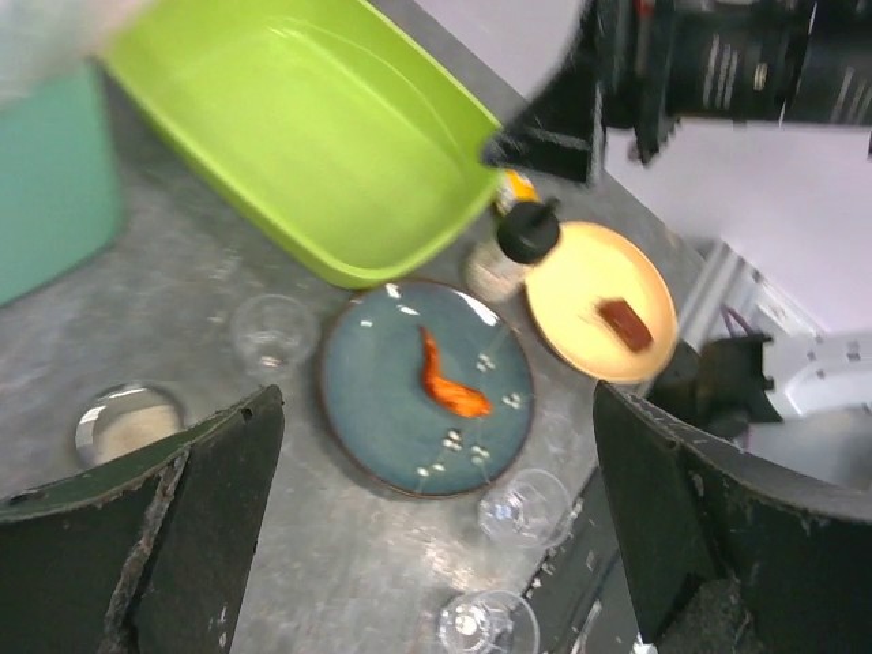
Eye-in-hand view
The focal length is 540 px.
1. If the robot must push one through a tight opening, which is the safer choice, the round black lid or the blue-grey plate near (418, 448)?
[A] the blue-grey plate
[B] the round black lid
B
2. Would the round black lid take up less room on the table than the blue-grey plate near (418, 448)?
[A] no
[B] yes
B
